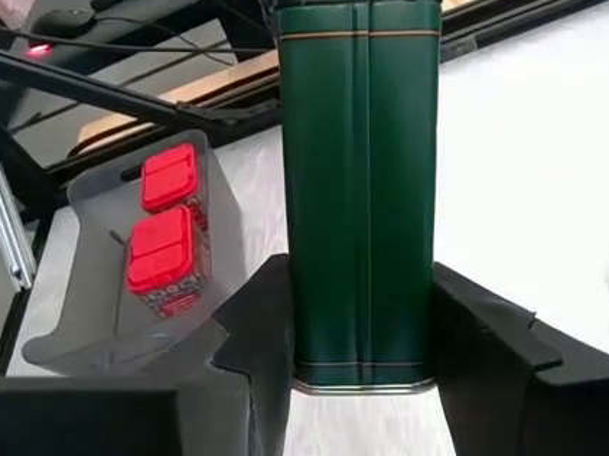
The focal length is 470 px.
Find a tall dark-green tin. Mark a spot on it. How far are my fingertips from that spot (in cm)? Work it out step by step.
Where the fingertips would meet: pixel (359, 277), depth ~ 10.9 cm
Tall dark-green tin: pixel (361, 166), depth ~ 9.0 cm
Forward = object depth - fingertip depth = 9.0 - 10.9 = -1.9 cm
Right of the fingertips ~ -0.1 cm
Down from the fingertips ~ -2.5 cm
Straight-line distance = sqrt(forward**2 + right**2 + down**2) = sqrt((-1.9)**2 + (-0.1)**2 + (-2.5)**2) = 3.1 cm
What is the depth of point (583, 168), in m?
0.388
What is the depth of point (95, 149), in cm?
59.7
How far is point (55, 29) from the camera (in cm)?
73.3
